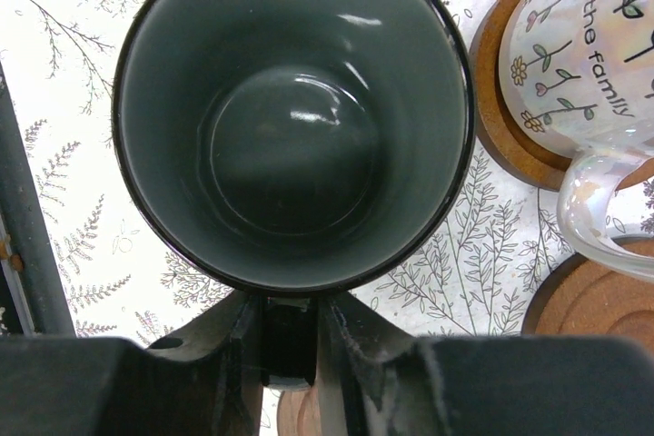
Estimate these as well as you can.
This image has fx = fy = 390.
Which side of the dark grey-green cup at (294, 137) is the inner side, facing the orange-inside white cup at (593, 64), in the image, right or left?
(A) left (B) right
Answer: B
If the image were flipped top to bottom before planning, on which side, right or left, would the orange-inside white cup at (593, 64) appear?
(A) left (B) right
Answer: B
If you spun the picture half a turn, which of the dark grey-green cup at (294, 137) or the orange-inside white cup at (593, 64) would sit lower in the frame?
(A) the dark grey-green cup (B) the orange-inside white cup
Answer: B
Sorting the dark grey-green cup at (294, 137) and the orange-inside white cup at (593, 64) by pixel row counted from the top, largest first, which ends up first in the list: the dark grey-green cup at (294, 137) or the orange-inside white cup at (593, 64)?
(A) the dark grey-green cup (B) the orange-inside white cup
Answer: A
